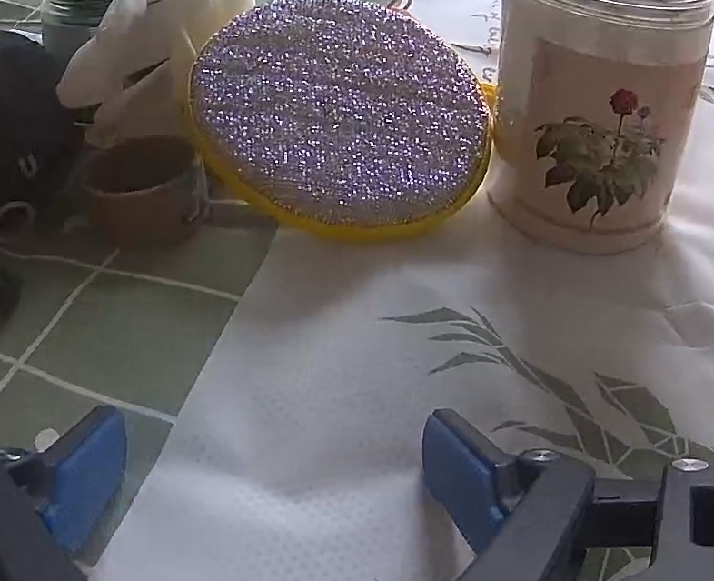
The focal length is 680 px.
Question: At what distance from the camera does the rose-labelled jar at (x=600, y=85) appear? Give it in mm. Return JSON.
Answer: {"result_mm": 191}

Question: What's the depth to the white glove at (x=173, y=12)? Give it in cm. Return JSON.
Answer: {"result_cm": 23.0}

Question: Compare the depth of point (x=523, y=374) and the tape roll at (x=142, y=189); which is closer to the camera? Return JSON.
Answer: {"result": "point (x=523, y=374)"}

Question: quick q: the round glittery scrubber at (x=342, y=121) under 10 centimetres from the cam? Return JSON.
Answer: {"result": false}

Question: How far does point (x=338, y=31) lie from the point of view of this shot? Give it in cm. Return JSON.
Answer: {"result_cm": 24.2}

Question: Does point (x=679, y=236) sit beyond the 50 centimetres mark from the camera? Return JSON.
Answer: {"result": false}

